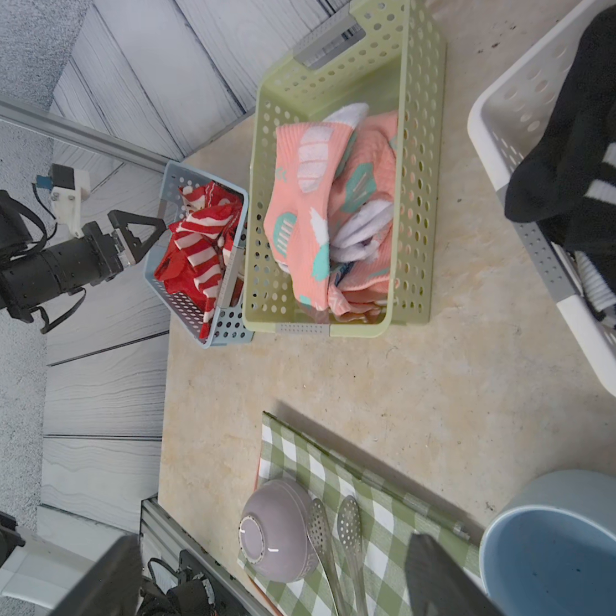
Say whether the blue basket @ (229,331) is left of the gripper. (Y/N) -> Y
Along the line the hand is pointing, how far ahead of the fingertips does the blue basket lie? -> roughly 0.416 metres
